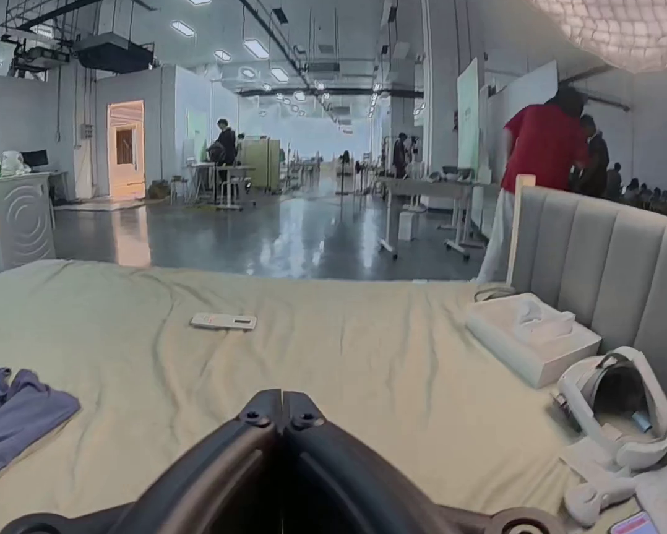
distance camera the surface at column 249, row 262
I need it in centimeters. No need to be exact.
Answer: around 312 centimeters
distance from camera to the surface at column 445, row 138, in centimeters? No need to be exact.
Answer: around 559 centimeters
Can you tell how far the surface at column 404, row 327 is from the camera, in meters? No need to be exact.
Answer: around 0.87 meters
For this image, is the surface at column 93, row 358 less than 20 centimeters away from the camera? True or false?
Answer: false
